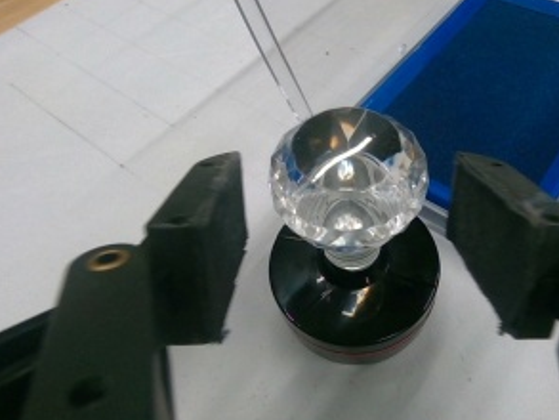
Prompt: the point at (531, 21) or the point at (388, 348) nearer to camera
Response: point at (388, 348)

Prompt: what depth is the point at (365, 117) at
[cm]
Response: 8.0

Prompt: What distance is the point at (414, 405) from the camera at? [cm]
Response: 12.0

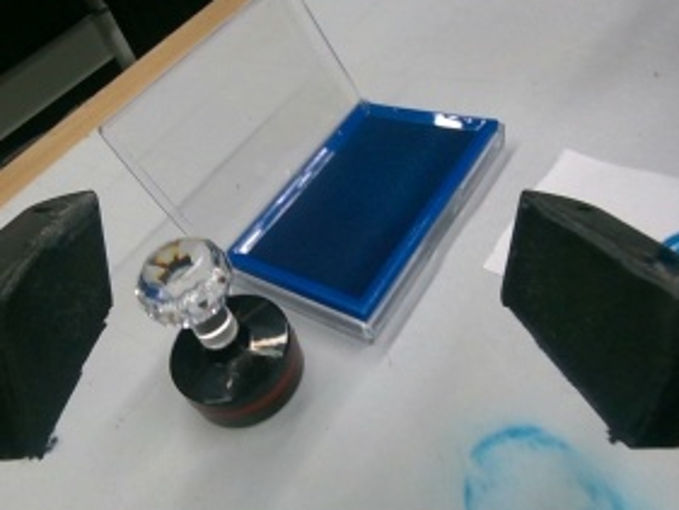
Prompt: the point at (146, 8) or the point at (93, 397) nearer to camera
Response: point at (93, 397)

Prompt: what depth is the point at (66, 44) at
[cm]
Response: 155.5

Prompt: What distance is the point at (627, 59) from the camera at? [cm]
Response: 31.1

